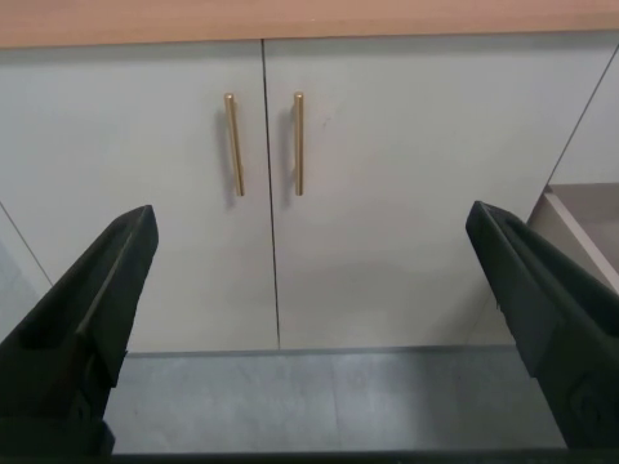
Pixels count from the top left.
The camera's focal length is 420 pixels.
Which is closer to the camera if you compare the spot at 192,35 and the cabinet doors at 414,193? the spot at 192,35
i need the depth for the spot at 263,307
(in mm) 796 millimeters
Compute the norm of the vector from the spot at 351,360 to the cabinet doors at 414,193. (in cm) 52.5 centimeters
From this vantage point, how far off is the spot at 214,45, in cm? 43.6 centimeters
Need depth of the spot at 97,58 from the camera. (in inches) 17.1 inches
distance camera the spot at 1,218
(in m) 0.612 meters
